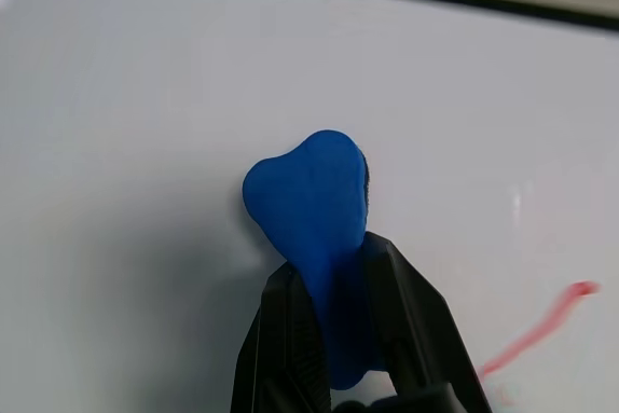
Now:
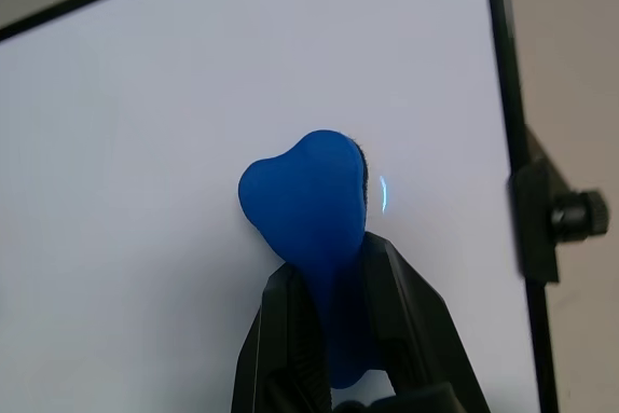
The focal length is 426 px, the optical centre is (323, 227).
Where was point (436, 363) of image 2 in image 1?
on the gripper
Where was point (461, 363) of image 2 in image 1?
on the gripper
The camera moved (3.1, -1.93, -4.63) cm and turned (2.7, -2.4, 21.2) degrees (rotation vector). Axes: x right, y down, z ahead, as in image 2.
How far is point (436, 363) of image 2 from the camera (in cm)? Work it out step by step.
Same point in image 1: it moves with the camera, so can't triangulate
Estimated depth ≈ 8.1 cm
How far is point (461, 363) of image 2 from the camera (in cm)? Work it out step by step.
Same point in image 1: it moves with the camera, so can't triangulate
Estimated depth ≈ 8.4 cm
